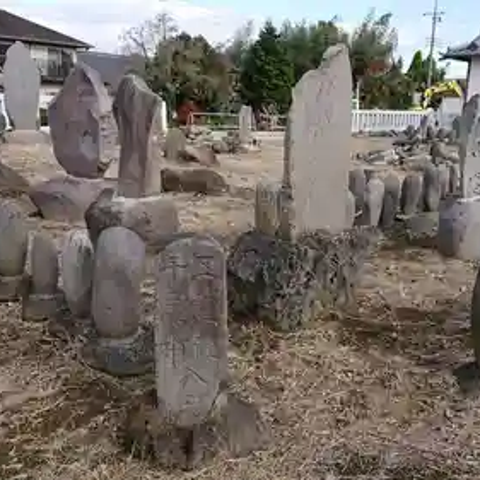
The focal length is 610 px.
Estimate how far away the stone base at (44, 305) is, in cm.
372.1
